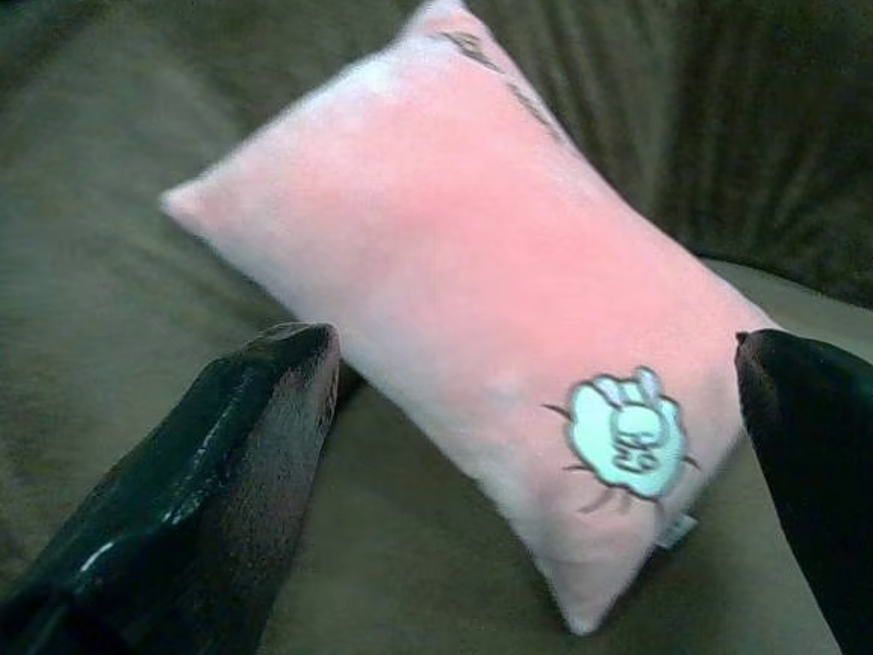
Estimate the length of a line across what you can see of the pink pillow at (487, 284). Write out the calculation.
Physical size ≈ 36.4 cm
Edges: (305, 98), (694, 496)
Apparent size = √((694 - 305)² + (496 - 98)²) = 557 px
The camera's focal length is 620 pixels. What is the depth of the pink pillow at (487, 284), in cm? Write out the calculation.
Depth = focal length · physical size / apparent size = 620 · 36.4 / 557 = 40.5 cm
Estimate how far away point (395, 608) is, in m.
0.406
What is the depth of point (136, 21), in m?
0.415
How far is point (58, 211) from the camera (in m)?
0.349
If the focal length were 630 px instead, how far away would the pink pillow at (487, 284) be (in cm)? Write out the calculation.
Depth = focal length · physical size / apparent size = 630 · 36.4 / 557 = 41.2 cm
